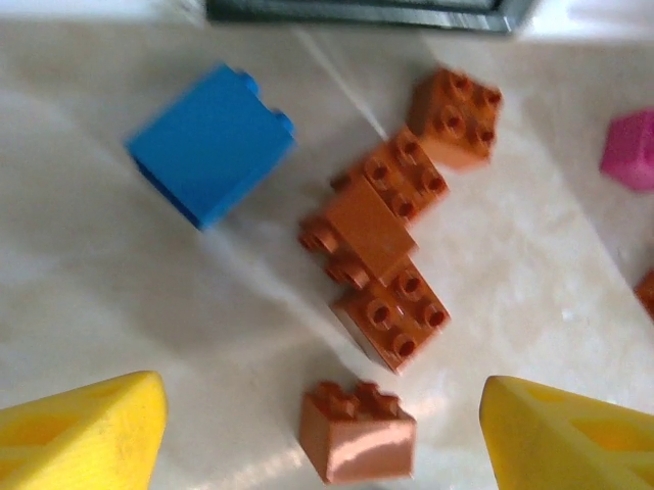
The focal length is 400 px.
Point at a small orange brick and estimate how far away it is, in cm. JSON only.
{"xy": [358, 431], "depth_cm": 12.8}
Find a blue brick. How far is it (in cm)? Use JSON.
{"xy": [208, 143], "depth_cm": 11.6}
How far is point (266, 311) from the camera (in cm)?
15.2
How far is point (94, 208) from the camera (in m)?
0.14
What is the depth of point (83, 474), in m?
0.06
